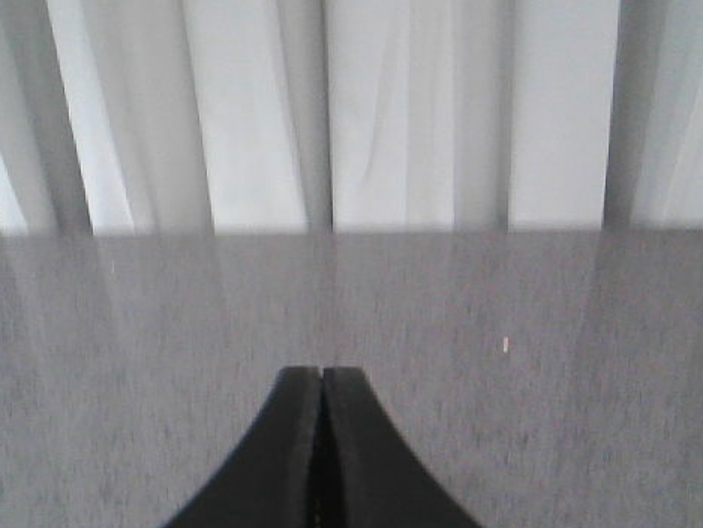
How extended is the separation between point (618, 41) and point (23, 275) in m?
0.599

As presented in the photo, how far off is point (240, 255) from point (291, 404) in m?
0.640

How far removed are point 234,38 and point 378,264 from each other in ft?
0.819

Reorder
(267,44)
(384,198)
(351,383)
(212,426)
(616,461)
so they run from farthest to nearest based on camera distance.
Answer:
(384,198), (267,44), (212,426), (616,461), (351,383)

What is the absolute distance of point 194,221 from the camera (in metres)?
0.794

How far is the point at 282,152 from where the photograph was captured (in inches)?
28.78

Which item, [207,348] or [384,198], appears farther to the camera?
[384,198]

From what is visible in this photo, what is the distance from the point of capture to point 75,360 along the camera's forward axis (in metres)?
0.591

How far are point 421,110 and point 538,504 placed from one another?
0.380 m

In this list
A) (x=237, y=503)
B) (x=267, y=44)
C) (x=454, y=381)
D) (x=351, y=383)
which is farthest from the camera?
(x=267, y=44)

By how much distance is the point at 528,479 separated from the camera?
479mm

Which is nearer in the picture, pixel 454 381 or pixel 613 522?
pixel 613 522

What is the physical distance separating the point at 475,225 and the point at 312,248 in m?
0.176

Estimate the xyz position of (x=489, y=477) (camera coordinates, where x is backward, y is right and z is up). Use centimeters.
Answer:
(-48.0, 8.7, -13.6)

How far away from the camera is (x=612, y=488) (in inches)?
18.58

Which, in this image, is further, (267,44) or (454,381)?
(267,44)

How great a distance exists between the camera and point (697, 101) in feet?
2.223

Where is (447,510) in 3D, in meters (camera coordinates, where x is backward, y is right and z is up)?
(-0.077, 0.010, -0.025)

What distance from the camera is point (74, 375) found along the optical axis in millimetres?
575

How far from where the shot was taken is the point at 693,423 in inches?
20.41

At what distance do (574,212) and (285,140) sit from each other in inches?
11.76

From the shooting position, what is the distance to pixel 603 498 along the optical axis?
46.5 cm

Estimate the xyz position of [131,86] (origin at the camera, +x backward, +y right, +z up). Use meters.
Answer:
(-0.715, -0.217, 0.175)
